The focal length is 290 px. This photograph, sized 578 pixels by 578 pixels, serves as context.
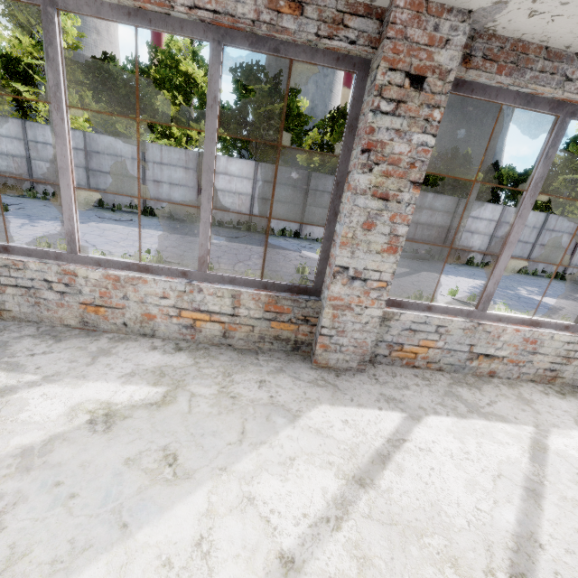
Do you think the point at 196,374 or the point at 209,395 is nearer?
the point at 209,395

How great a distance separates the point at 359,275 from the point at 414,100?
149 centimetres

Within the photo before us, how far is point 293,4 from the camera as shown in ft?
7.26

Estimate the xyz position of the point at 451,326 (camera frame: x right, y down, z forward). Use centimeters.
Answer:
(184, 42, 327)

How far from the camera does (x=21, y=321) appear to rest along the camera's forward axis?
306 centimetres

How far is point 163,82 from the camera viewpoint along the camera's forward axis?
17.3 meters

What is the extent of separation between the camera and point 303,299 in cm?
309

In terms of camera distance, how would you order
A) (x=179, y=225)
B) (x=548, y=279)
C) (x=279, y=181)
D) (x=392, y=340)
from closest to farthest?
1. (x=392, y=340)
2. (x=179, y=225)
3. (x=279, y=181)
4. (x=548, y=279)

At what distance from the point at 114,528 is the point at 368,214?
2.75 metres

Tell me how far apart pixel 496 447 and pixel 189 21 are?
436 cm

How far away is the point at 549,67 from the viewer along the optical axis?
95.3 inches

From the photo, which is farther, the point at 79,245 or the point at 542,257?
the point at 542,257

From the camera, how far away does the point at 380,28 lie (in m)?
2.29

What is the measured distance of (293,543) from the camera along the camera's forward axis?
1.59 metres

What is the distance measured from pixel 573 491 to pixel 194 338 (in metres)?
3.51

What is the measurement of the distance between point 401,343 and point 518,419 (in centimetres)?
129

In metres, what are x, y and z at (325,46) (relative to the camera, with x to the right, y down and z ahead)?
(0.30, -1.98, 2.36)

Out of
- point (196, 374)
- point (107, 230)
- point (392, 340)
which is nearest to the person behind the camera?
point (196, 374)

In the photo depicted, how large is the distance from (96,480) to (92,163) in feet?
61.2

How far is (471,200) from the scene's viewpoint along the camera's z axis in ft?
52.9

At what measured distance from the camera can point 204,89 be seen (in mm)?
17000

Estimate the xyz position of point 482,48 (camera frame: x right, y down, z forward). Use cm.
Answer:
(158, -196, 236)

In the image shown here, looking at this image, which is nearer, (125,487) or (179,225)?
(125,487)
